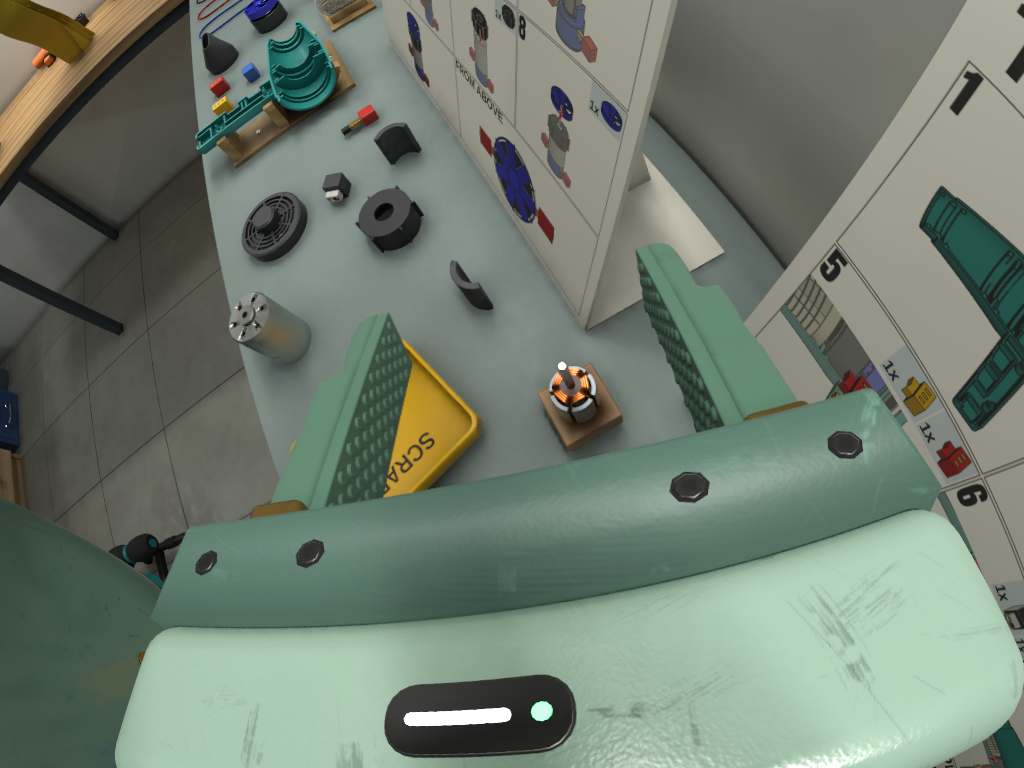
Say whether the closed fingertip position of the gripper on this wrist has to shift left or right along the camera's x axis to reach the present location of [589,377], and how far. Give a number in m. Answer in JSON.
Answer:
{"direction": "right", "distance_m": 0.041}

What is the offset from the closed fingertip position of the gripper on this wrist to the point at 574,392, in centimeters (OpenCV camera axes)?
(3.2, 2.7, 13.1)

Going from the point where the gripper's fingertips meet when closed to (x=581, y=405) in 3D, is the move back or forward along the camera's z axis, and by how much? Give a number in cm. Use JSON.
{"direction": "forward", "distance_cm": 13.6}

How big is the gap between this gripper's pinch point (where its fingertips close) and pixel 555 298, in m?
0.231

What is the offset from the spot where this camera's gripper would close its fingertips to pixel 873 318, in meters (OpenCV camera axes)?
(0.129, -0.002, 0.008)

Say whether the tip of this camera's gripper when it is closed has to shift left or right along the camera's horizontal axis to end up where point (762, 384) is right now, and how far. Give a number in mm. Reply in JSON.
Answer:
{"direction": "right", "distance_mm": 42}

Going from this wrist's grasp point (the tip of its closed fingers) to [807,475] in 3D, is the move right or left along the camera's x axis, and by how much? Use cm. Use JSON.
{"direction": "right", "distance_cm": 3.3}

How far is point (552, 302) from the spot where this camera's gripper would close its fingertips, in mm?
230

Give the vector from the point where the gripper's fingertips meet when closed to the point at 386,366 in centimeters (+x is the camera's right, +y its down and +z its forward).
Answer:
(-3.6, 1.7, -1.1)

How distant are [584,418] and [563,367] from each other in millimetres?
68

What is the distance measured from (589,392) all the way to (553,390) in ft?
0.066

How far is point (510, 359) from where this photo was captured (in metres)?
0.372

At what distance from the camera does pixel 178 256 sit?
1.599 metres

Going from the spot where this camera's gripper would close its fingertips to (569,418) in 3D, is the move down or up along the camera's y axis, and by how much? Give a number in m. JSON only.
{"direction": "down", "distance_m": 0.042}

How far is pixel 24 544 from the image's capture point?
0.764 feet

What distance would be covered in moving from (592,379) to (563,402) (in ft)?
0.073

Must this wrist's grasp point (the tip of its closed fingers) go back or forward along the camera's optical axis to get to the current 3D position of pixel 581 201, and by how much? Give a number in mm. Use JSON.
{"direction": "forward", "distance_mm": 123}

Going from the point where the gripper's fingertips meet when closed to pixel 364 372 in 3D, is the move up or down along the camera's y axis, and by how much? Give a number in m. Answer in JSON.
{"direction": "down", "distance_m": 0.019}

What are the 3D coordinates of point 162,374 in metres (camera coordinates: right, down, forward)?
(-1.150, -0.031, 1.473)

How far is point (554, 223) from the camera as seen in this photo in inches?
12.75
